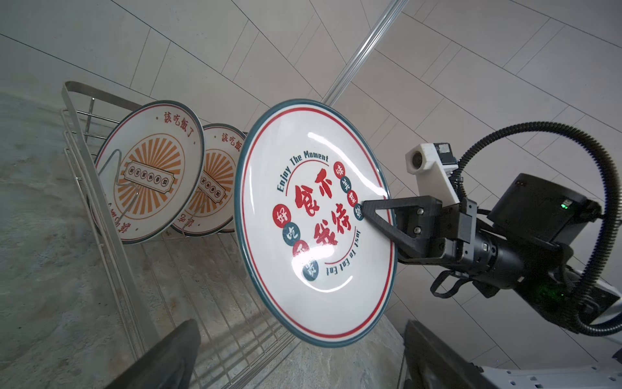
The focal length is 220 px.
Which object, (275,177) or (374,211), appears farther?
(374,211)

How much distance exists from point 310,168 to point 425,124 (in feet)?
2.190

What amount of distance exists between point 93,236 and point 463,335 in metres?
0.871

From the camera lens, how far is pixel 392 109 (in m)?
0.744

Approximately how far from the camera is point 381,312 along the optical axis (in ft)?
0.670

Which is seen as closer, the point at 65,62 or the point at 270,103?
the point at 65,62

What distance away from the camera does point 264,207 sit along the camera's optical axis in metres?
0.157

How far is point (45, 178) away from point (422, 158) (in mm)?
494

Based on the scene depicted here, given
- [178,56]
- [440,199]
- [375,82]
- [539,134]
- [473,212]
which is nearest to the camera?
[473,212]

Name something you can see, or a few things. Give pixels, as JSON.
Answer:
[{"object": "silver wire dish rack", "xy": [100, 208]}]

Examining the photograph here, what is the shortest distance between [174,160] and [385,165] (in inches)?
26.10

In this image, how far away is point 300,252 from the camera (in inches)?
6.87

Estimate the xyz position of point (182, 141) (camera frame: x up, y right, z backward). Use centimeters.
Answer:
(8.1, -15.2, -28.1)

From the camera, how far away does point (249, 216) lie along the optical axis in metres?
0.144

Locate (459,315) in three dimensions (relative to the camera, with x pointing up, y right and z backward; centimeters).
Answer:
(-29.3, 46.6, -62.8)

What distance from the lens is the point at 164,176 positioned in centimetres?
27.4

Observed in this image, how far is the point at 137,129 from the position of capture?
0.993ft

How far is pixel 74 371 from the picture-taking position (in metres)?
0.188
